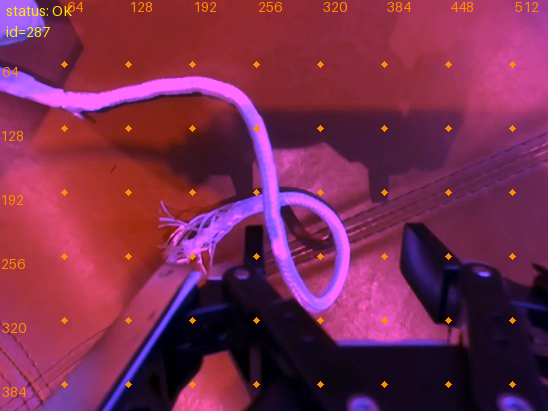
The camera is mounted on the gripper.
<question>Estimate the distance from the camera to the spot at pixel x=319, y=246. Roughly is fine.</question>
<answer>20 cm</answer>
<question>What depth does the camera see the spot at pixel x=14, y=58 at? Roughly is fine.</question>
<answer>17 cm</answer>
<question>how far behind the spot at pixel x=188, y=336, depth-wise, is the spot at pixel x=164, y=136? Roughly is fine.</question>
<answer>7 cm</answer>
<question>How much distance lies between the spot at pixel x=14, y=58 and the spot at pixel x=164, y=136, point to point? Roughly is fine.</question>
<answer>7 cm</answer>
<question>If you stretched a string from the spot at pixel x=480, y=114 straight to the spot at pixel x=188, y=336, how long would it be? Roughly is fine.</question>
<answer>15 cm</answer>
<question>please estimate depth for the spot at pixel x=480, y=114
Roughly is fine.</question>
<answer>18 cm</answer>
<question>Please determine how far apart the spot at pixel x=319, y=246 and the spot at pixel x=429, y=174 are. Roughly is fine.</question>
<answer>6 cm</answer>
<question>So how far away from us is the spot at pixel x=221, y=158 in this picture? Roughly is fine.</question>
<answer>18 cm</answer>
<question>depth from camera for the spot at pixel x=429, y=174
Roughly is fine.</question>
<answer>19 cm</answer>
